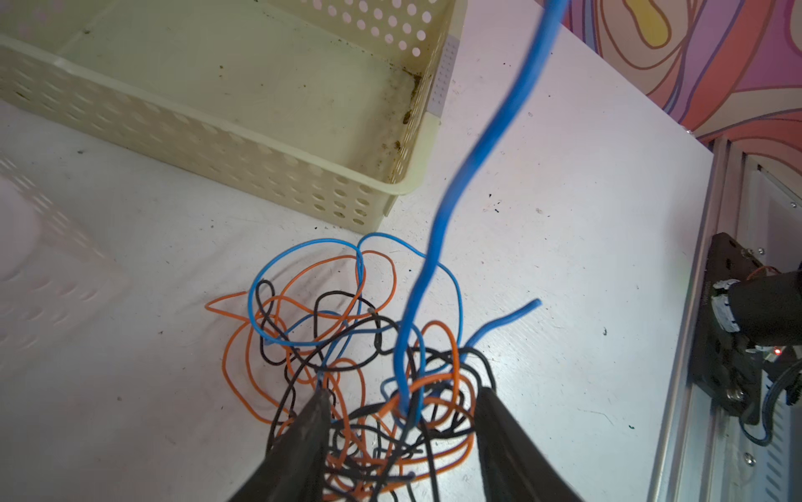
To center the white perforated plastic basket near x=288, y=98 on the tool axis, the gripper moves 10 centimeters left and 9 centimeters up.
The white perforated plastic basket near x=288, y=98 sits 26 centimeters from the gripper's fingertips.
